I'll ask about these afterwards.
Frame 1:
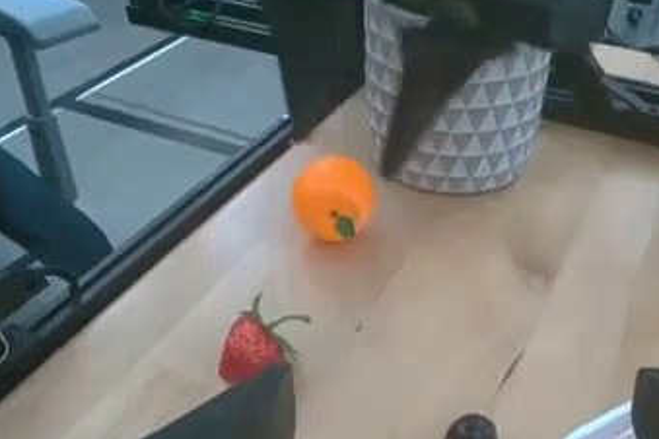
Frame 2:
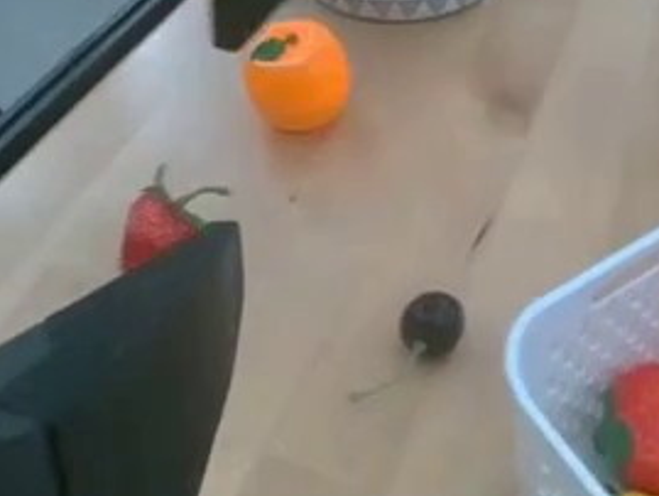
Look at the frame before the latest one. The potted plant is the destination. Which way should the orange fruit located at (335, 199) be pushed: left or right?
Right

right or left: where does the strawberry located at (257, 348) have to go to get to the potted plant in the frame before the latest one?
Right

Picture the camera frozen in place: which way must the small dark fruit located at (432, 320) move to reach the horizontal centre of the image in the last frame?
Left

